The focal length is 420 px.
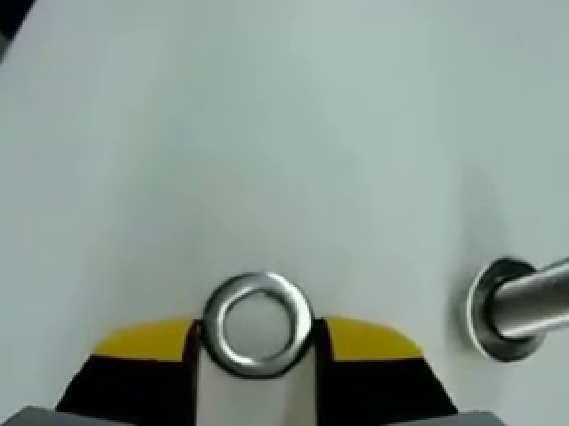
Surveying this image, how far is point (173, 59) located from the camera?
167 mm

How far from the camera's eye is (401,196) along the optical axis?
0.497 ft

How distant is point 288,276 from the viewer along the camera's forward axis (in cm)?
13.9

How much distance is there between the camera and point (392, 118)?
163 millimetres

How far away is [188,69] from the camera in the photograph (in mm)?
166

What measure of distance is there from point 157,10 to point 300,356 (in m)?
0.166

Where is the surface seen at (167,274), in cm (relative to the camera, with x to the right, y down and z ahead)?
(-3.9, 2.2, 13.7)

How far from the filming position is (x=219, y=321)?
0.129m

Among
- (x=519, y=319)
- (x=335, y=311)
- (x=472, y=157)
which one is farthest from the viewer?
(x=472, y=157)

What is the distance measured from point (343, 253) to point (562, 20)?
208 mm

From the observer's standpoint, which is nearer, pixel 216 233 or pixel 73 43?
pixel 216 233

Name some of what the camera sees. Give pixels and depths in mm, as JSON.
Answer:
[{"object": "bolt", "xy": [554, 292], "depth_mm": 94}, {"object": "washer", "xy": [257, 323], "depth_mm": 133}]

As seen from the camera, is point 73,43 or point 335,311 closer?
point 335,311

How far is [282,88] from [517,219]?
11.2cm

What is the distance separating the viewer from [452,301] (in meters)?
0.139

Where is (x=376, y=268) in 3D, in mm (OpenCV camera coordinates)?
(32, 20, 142)

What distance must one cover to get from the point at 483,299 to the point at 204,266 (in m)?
0.095

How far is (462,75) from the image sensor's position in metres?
0.174
